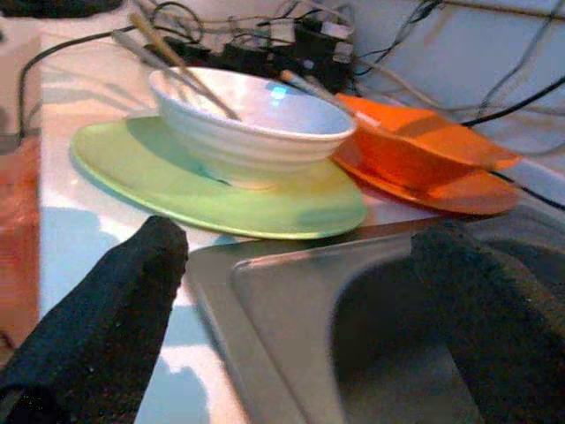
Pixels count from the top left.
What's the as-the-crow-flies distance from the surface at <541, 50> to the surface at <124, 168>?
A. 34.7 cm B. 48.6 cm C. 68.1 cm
B. 48.6 cm

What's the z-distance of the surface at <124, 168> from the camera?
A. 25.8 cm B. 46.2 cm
A. 25.8 cm

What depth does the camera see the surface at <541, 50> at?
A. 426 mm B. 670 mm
A. 426 mm

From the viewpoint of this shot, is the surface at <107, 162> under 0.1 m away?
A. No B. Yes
A. No

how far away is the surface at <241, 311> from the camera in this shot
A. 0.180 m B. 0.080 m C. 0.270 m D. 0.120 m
A. 0.180 m

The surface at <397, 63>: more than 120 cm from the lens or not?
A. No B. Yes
A. No

